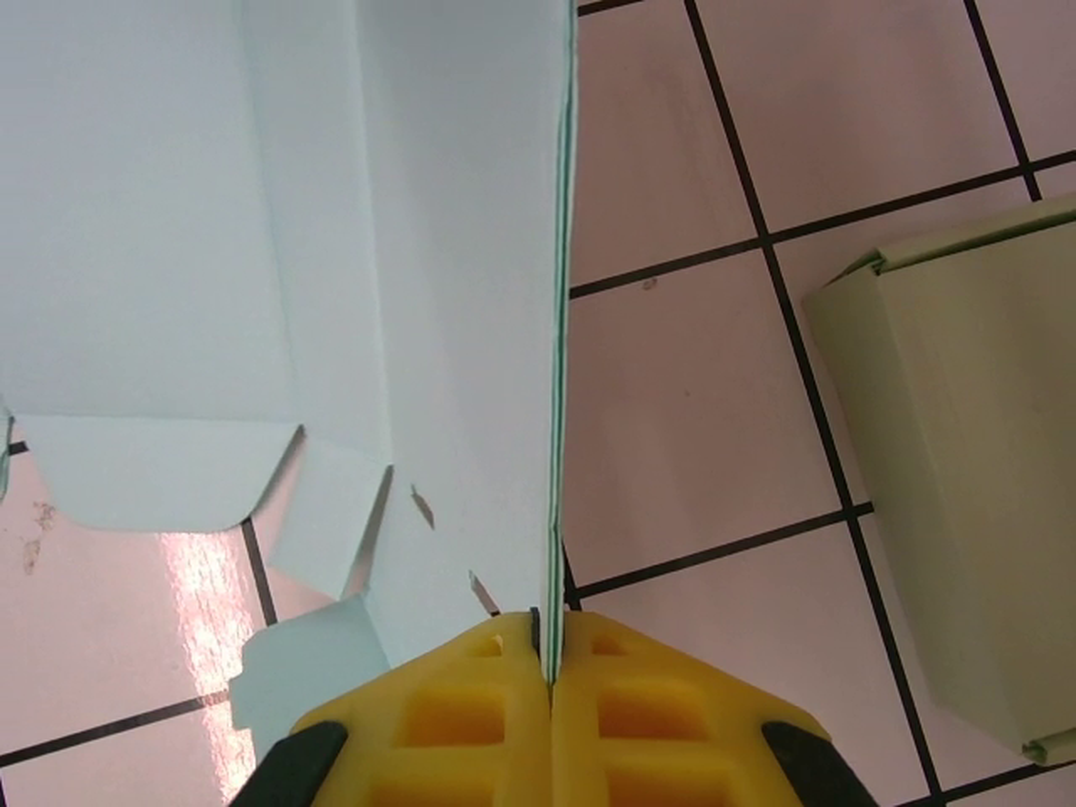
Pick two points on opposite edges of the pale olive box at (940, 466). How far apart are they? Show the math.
Physical size: about 15.1 cm
Opposite edges: (940, 234), (940, 701)
Size in pixels = 701 - 234 = 467 px
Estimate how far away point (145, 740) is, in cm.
21.9
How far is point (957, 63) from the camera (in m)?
0.24
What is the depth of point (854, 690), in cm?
22.4
